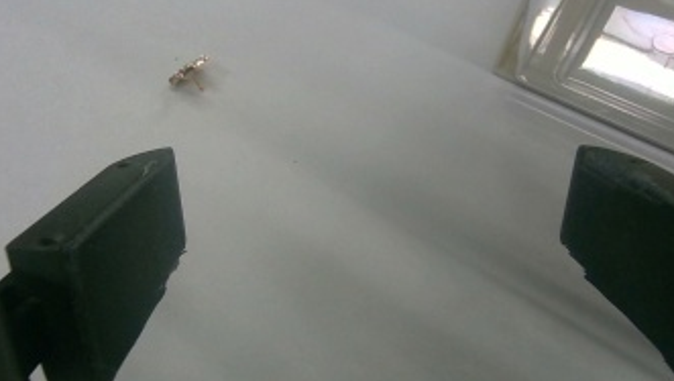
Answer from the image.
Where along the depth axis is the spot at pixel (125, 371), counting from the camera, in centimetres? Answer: Somewhere near 11.8 cm.
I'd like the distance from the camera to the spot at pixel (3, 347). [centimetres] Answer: About 5.2 cm.
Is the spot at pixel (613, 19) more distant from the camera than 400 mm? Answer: no
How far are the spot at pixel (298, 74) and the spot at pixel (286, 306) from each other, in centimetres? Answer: Just about 8.6 cm.
